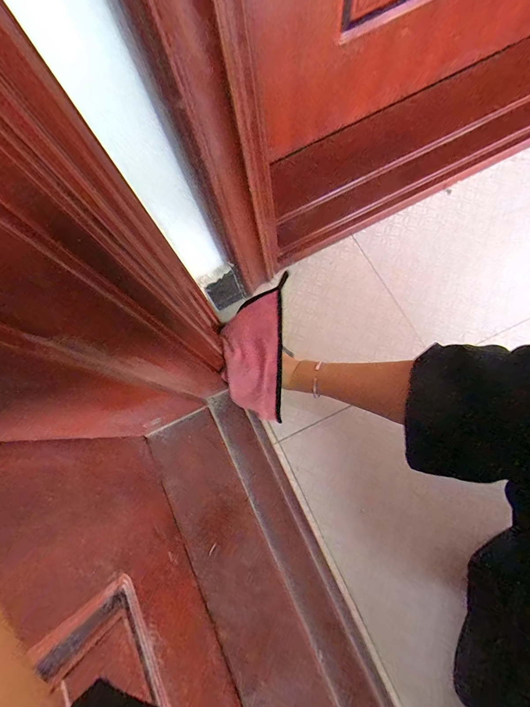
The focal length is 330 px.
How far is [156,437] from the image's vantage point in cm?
56.7

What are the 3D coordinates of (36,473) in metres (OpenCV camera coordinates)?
(-0.225, 0.118, 0.324)

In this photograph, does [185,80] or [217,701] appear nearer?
[185,80]

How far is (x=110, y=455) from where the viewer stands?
45.3 cm

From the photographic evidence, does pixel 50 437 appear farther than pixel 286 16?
No

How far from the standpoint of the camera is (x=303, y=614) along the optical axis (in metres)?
0.53

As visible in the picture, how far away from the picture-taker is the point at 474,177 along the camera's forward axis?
686 millimetres

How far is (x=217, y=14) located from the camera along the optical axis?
0.812 ft

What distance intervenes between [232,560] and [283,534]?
0.09 m

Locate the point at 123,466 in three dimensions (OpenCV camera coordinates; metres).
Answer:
(-0.203, 0.162, 0.474)

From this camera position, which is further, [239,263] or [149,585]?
[239,263]

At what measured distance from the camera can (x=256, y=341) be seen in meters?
0.48

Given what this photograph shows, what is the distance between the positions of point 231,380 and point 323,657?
445 millimetres

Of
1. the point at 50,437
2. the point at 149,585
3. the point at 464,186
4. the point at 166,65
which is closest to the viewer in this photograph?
the point at 166,65

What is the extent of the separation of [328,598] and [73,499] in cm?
43.3

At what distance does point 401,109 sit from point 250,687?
1084mm

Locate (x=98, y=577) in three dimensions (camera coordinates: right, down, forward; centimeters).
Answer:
(-17.3, 23.3, 34.5)

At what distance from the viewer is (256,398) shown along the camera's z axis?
51.3 centimetres

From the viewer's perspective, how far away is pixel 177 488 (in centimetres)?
55.8

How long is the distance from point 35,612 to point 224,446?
0.34 m

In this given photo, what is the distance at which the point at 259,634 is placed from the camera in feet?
1.68

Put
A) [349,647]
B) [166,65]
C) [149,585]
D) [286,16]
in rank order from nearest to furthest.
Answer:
[166,65]
[149,585]
[349,647]
[286,16]

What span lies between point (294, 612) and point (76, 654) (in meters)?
0.35
